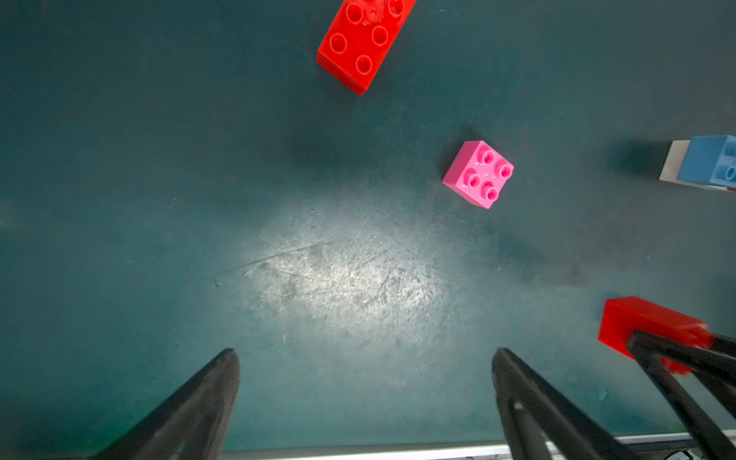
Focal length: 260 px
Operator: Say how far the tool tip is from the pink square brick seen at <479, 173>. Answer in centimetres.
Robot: The fingertips are 13.1 cm from the pink square brick seen at <479, 173>.
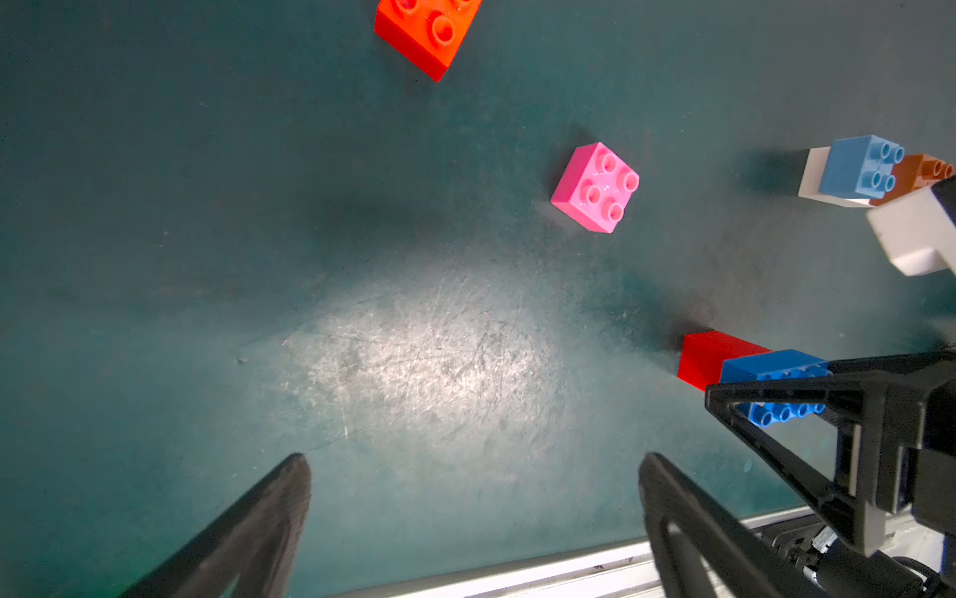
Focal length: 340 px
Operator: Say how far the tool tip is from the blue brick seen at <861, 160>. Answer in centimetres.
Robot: The fingertips are 29.0 cm from the blue brick seen at <861, 160>.
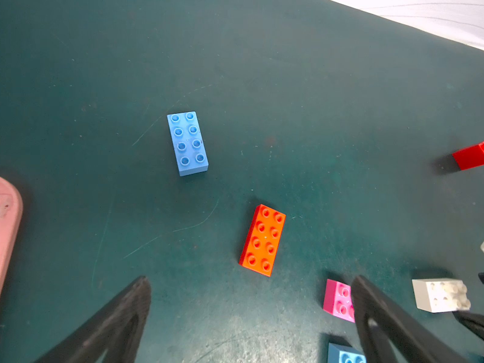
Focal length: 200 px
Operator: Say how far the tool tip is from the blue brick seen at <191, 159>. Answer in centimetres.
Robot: The fingertips are 15.5 cm from the blue brick seen at <191, 159>.
